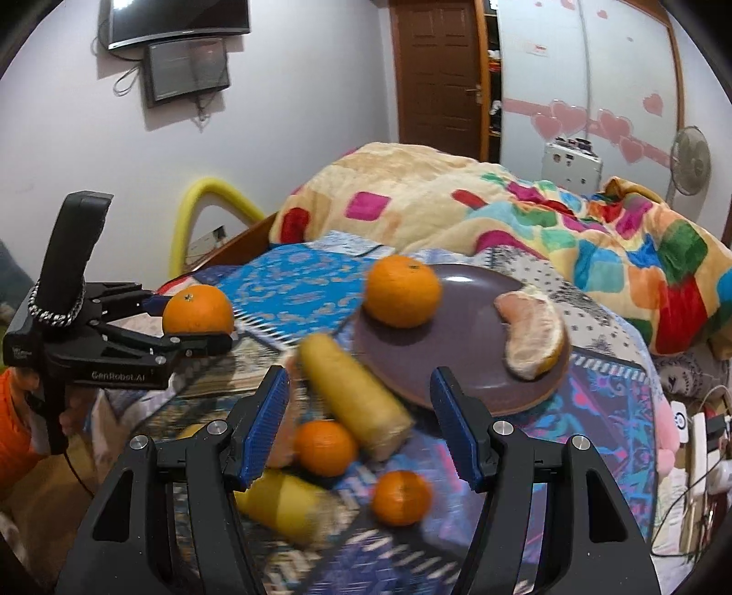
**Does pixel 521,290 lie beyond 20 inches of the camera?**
No.

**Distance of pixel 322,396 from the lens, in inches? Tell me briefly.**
Maybe 7.2 inches.

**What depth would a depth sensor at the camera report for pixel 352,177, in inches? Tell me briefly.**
About 27.1 inches.

